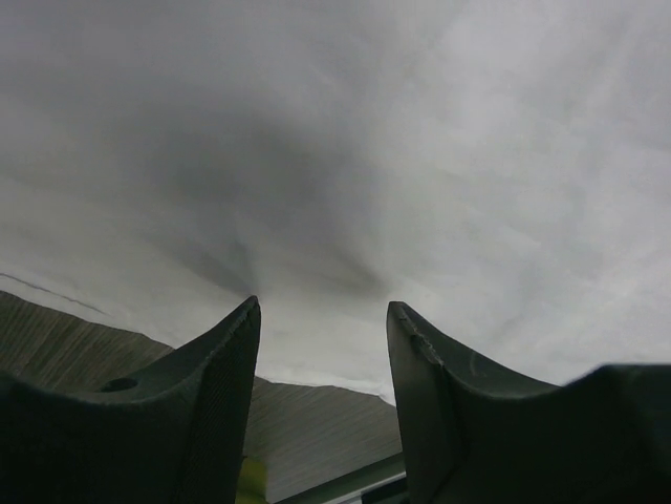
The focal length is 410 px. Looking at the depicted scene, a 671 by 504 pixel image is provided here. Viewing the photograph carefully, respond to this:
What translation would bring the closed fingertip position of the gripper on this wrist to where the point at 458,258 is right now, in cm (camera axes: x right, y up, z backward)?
(4.8, 1.7, -0.2)

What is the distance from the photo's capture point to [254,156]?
0.377ft

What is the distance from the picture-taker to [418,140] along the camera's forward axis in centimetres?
11.5

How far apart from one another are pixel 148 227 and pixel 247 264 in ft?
0.113

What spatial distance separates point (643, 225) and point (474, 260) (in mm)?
61

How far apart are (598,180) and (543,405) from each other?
0.112 meters

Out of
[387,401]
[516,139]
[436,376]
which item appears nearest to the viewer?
[436,376]

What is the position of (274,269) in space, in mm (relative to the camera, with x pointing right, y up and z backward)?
(-22, -5, -148)

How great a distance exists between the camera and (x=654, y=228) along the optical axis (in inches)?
5.82

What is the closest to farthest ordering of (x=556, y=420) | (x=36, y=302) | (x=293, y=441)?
(x=556, y=420), (x=36, y=302), (x=293, y=441)

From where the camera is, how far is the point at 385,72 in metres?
0.101

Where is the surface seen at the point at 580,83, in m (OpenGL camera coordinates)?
(0.063, 0.044, -0.106)

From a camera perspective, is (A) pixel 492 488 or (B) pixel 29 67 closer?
(A) pixel 492 488

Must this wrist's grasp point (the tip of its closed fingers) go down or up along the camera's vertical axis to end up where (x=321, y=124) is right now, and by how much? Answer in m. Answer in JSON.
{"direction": "up", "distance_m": 0.053}

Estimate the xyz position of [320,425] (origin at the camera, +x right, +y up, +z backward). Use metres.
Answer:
(-0.010, -0.104, -0.249)

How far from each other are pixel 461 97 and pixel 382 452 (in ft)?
0.838

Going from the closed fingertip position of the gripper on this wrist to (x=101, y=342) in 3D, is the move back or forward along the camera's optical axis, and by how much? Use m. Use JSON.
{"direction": "forward", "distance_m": 0.024}

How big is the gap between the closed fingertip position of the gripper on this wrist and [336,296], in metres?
0.012

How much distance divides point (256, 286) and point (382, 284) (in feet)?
0.156

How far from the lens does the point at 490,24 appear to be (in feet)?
0.310

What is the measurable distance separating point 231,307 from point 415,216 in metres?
0.079

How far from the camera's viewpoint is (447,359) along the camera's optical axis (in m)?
0.089

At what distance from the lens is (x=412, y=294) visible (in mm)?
164

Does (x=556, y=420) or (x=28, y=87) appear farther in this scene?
(x=28, y=87)

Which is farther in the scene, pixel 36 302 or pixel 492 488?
pixel 36 302

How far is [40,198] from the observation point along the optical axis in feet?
0.389

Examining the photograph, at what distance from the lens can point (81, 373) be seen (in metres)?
0.188
